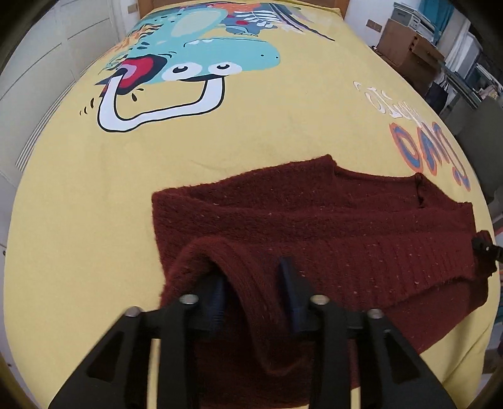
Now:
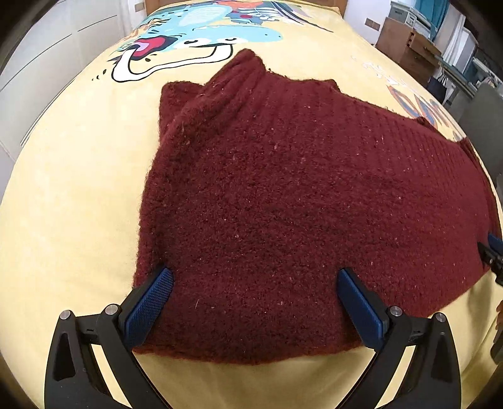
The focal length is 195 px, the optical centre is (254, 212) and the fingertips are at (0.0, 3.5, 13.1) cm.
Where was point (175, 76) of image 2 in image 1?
[163, 137]
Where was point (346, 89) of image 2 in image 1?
[346, 152]
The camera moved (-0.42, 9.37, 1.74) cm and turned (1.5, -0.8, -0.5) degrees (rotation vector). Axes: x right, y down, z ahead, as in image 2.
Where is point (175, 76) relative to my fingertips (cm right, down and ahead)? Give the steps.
Match in image 1: (163, 137)
Lens distortion: too large to triangulate
Estimated depth: about 20.2 cm
Right of the camera: about -10.7 cm
Down from the camera: about -18.5 cm
From the fingertips = (right, down, depth) - fingertips = (-10.7, -18.5, 20.2) - (0.0, 3.5, 13.1) = (-10.7, -22.0, 7.1) cm
Would the fingertips close on that exact spot? no
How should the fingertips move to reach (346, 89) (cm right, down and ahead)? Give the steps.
Match in image 1: (346, 152)
Lens distortion: too large to triangulate
Estimated depth: about 20.8 cm
Right of the camera: about 12.8 cm
Down from the camera: about -17.0 cm
From the fingertips = (right, down, depth) - fingertips = (12.8, -17.0, 20.8) - (0.0, 3.5, 13.1) = (12.8, -20.5, 7.7) cm
Would the fingertips close on that exact spot? no
